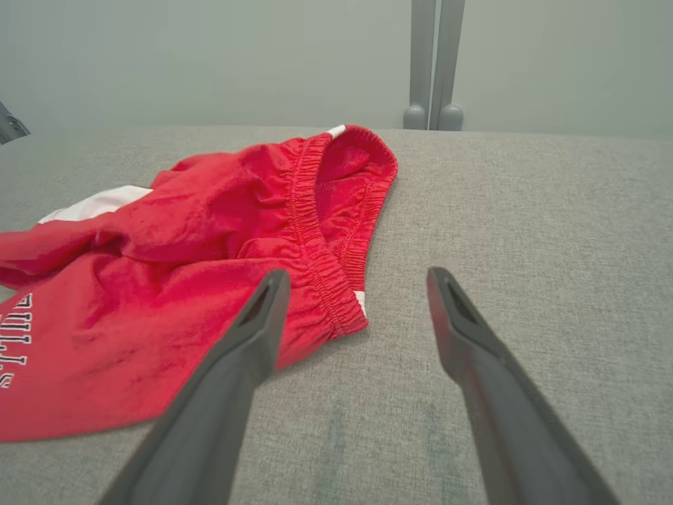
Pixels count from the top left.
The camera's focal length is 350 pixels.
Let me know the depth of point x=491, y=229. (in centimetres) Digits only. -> 24.8
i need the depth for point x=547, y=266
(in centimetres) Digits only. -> 22.3
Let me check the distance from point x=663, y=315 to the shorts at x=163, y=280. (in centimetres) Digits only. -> 30.7
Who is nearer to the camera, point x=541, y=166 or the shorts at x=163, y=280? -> shorts at x=163, y=280
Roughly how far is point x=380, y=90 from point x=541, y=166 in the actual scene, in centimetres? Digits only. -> 39.3
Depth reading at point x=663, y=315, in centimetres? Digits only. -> 19.4
